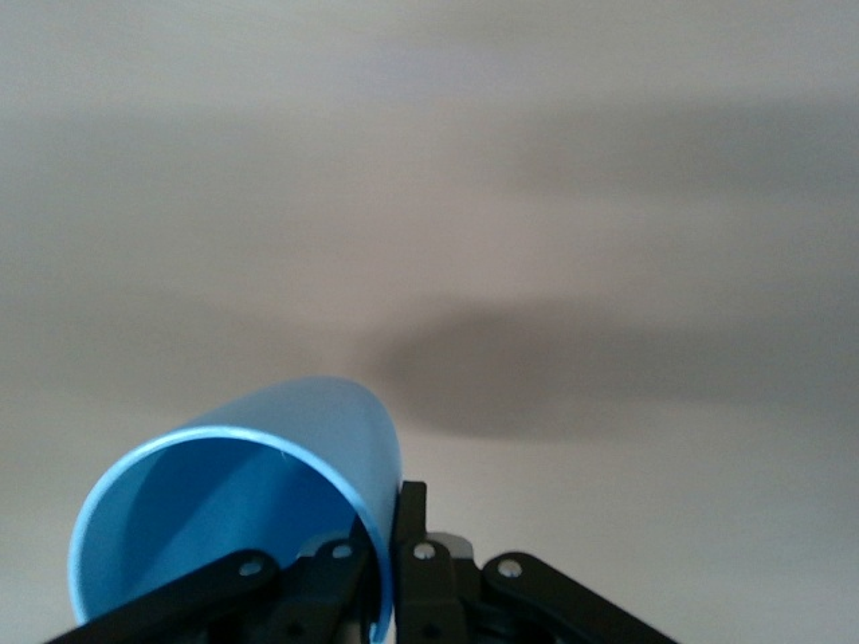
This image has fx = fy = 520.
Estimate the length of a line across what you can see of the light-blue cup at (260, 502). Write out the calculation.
Actual size ≈ 7.8 cm
Endpoints: (90, 492), (393, 511)
Apparent size = √((393 - 90)² + (511 - 492)²) = 304 px
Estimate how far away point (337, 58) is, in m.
0.204
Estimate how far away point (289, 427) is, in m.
0.129
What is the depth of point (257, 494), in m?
0.198
